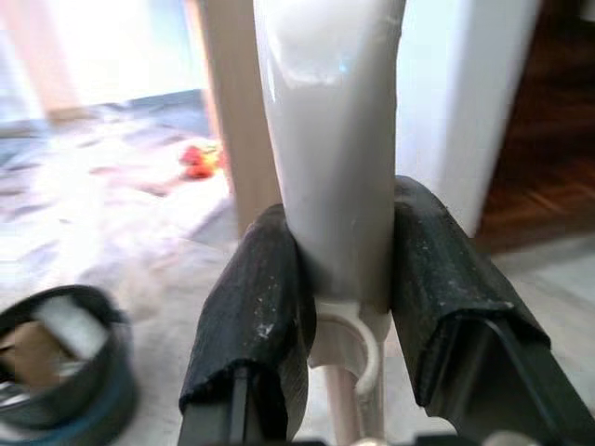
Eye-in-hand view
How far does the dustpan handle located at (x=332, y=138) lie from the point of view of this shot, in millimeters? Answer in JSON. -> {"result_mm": 59}
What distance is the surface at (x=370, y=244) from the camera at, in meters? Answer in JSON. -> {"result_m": 0.066}
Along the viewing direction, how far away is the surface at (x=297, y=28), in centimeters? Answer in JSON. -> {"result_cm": 5.9}
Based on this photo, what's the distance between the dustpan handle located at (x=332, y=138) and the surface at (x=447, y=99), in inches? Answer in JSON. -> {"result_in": 32.4}
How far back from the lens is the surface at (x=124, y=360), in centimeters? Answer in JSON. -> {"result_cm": 78.1}
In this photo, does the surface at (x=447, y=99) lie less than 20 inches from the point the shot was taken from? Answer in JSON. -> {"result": false}
